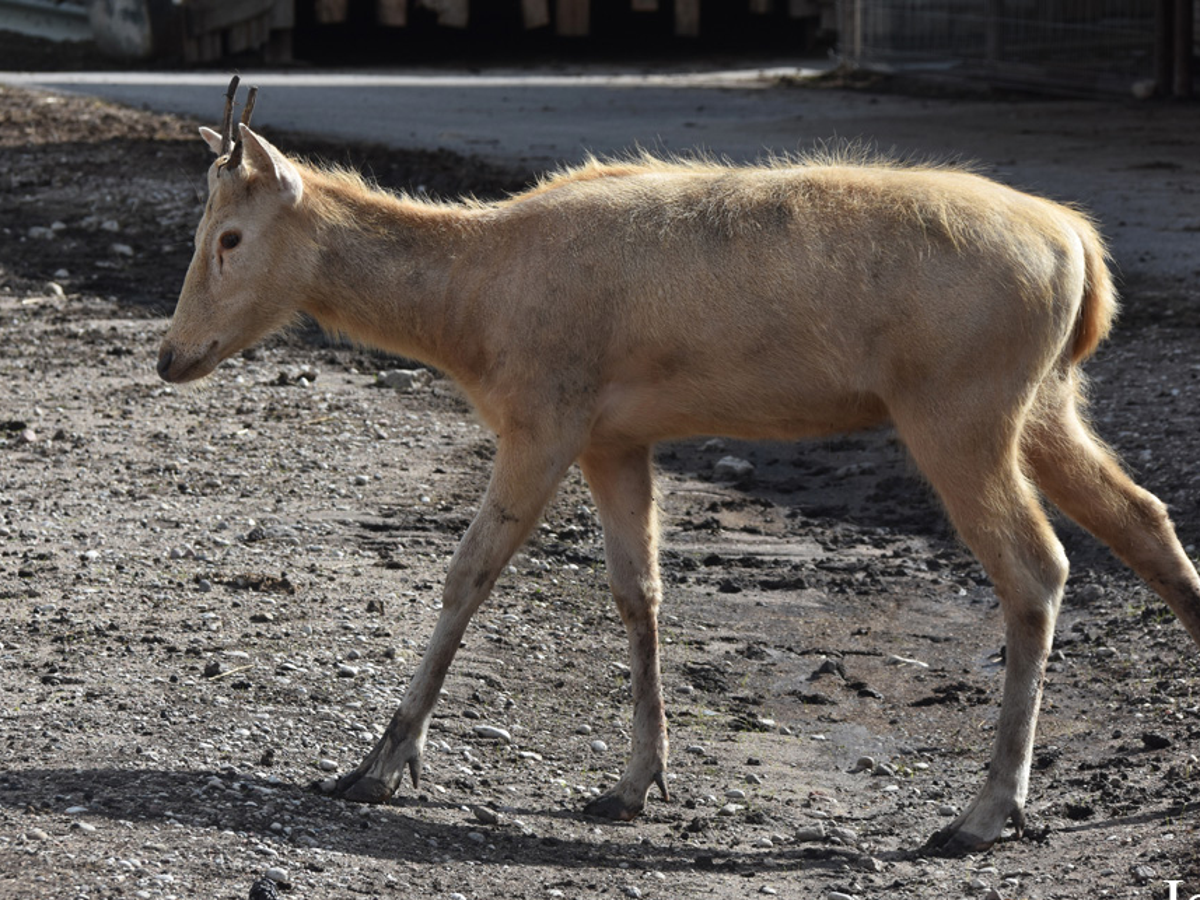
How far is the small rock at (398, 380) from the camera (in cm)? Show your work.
Endpoints: (375, 380), (428, 380)
True size ≈ 30.4 cm
Apparent size = 428 - 375 = 53 px
Focal length ≈ 3290 px
Depth = focal length × true size / apparent size = 3290 × 30.4 / 53 = 1887.1 cm
